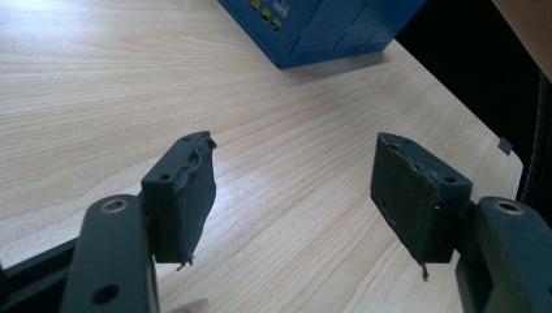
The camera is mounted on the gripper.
depth check: the point at (199, 252) vs the point at (266, 153), which is farther
The point at (266, 153).

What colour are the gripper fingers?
Black or dark grey

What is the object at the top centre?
It is a blue plastic crate or basket with openings in its side.

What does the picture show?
Two dark gripper fingers are held open over a light wood-grain surface, with part of a blue plastic crate or basket behind them.

How far is the blue rack at (326, 33) from where the picture was taken? Roughly is fine.
~29 centimeters.

For this image, determine the depth of the point at (242, 262). Roughly is fine.
~16 centimeters.

What's the depth to the point at (184, 284)? Roughly is fine.
~14 centimeters.

